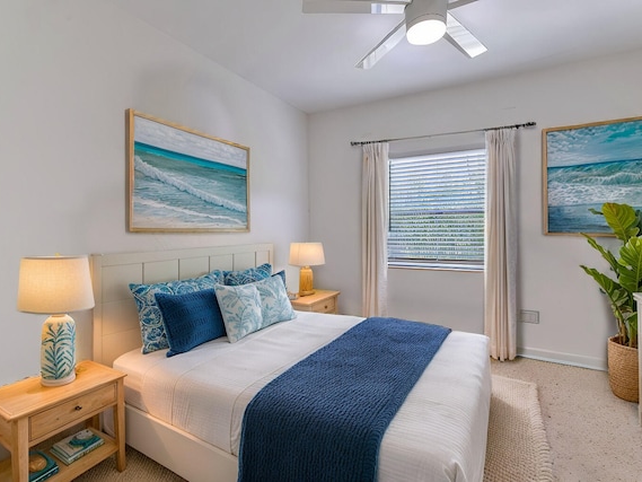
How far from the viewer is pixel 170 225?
2.59 m

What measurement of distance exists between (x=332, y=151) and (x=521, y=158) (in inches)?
79.6

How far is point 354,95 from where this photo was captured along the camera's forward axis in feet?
12.4

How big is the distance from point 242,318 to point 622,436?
246cm

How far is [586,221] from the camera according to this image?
3.08 m

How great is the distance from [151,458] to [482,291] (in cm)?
312

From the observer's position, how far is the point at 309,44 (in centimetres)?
272

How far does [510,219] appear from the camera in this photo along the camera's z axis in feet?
10.8

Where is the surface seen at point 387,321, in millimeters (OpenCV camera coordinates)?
(508, 612, 2659)

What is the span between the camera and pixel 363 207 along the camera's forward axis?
3975 millimetres

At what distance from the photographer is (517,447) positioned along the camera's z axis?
6.61ft

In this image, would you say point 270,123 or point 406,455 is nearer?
point 406,455

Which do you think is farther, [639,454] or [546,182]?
[546,182]

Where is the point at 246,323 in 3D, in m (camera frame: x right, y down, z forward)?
(-0.50, 0.55, 2.31)

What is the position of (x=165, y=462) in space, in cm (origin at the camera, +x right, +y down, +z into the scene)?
(-80, 114, 177)

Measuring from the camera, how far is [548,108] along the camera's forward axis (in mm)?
3191

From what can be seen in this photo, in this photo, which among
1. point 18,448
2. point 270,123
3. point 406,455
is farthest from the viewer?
point 270,123

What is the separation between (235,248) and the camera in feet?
10.2

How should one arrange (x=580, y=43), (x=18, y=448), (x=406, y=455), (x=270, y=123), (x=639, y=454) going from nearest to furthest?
(x=406, y=455) < (x=18, y=448) < (x=639, y=454) < (x=580, y=43) < (x=270, y=123)

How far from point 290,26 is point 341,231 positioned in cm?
230

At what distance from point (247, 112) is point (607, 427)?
3.70m

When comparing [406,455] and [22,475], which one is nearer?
[406,455]

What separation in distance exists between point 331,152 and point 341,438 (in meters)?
3.49
